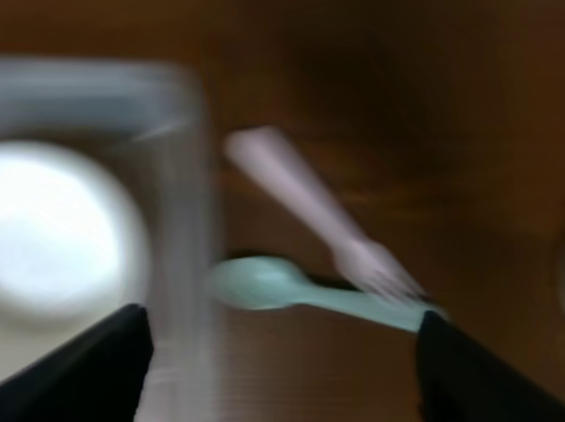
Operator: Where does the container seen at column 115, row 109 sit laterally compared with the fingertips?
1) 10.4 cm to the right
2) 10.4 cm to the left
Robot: 2
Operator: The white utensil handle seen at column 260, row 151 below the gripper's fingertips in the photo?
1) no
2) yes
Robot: 1
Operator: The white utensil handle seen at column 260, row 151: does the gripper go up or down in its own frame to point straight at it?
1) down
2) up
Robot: 1
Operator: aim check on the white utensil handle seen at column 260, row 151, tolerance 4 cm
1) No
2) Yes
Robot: 2
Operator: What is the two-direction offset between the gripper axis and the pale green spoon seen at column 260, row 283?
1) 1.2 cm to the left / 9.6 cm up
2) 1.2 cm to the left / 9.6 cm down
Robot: 2
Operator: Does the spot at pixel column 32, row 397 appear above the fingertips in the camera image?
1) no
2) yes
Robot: 1
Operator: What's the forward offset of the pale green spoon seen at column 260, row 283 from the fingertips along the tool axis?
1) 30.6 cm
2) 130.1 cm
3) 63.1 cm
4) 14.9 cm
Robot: 4
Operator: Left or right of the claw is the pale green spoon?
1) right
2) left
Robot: 2
